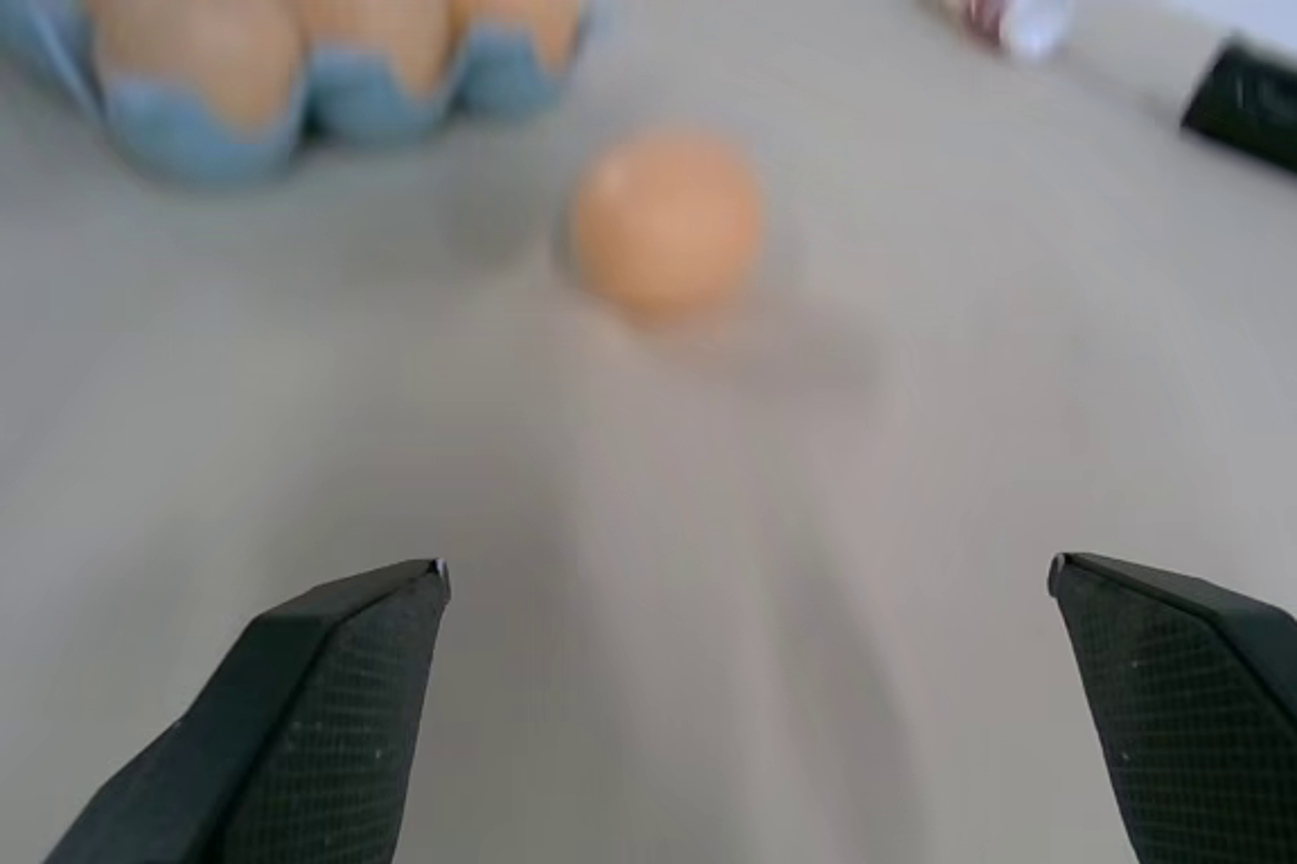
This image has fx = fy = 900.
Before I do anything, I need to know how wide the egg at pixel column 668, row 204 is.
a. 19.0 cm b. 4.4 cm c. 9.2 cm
b
